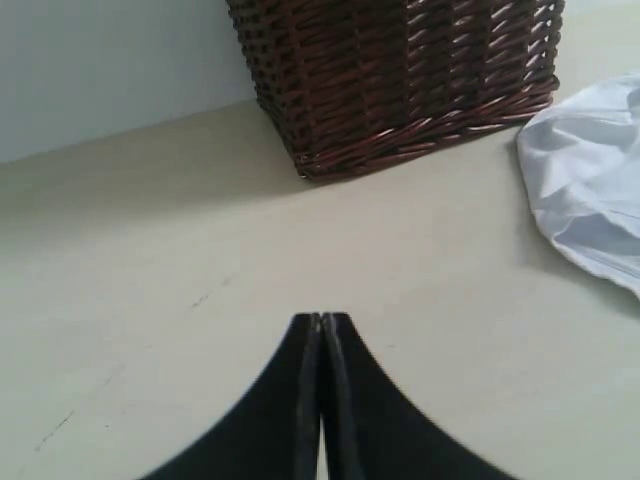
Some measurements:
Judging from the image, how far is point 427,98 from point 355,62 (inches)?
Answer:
3
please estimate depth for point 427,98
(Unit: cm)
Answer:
45
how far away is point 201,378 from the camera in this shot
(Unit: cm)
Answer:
32
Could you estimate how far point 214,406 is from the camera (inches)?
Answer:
12
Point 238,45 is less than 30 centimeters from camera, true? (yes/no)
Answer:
no
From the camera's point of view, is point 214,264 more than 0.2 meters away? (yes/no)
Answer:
yes
